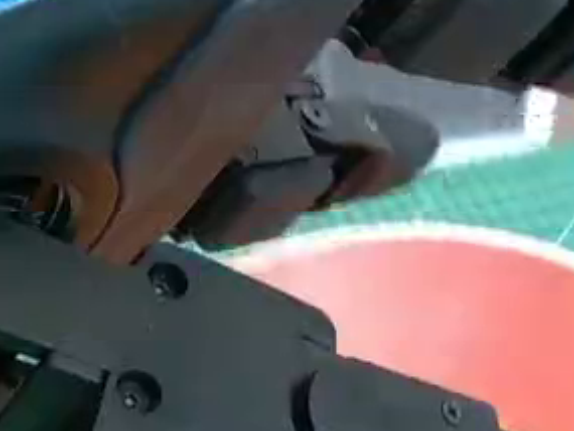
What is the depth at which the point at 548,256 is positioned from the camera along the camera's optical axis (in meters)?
0.238

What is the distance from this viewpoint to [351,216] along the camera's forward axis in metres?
0.413

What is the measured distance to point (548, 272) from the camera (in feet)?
0.785

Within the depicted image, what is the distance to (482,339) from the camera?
0.258 m

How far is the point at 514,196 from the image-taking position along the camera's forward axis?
41.3cm

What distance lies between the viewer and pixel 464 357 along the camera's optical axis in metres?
0.262

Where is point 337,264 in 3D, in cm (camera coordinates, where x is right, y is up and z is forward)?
(1.6, -1.6, 25.0)

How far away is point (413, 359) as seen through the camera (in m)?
0.264

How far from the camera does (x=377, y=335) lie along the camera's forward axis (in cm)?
26.1

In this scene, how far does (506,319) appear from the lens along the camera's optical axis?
0.252m
